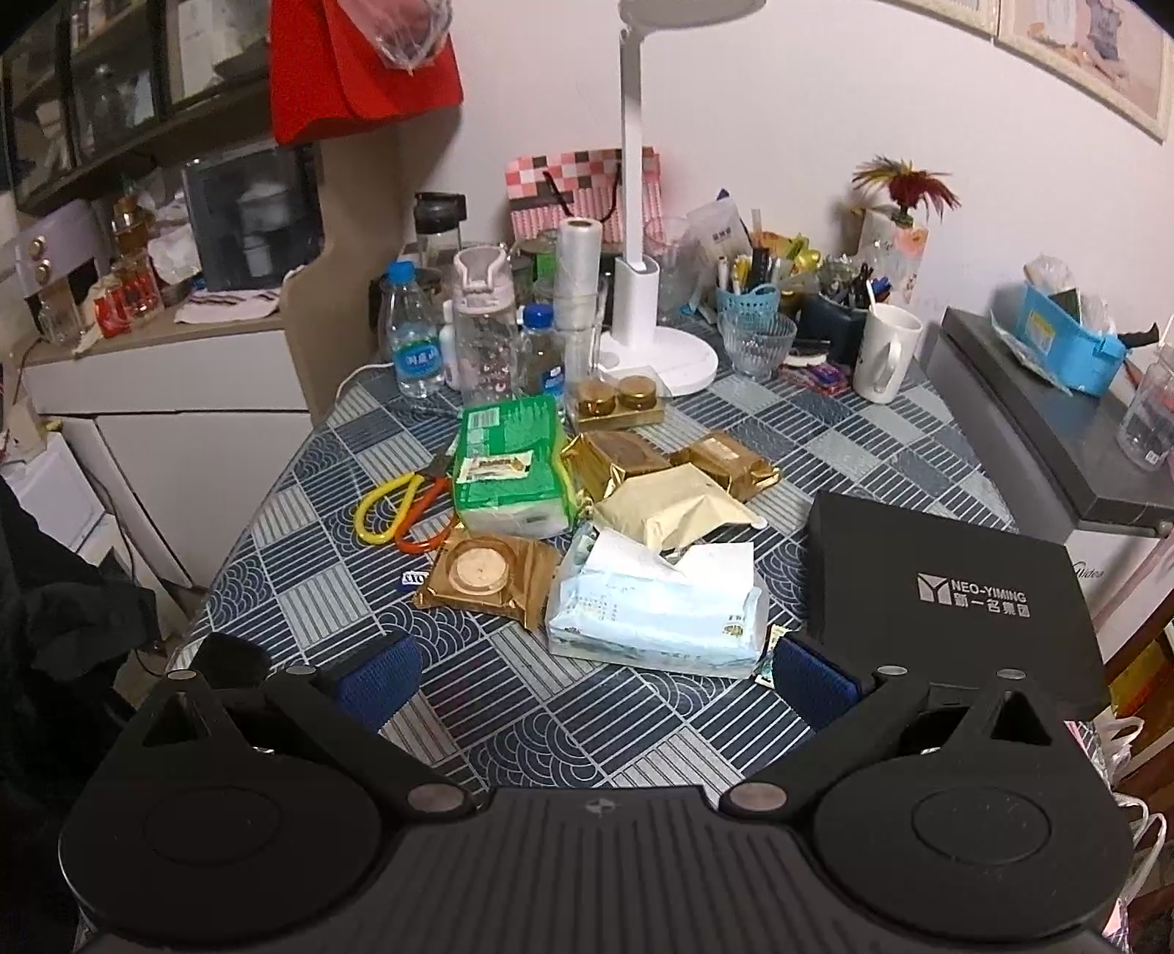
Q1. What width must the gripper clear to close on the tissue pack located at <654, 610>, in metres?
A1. about 0.083 m

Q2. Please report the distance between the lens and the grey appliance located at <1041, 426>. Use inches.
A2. about 23.2 in

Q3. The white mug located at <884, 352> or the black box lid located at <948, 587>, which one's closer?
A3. the black box lid

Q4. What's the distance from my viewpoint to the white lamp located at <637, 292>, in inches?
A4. about 26.3 in

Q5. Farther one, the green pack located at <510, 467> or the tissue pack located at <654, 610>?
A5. the green pack

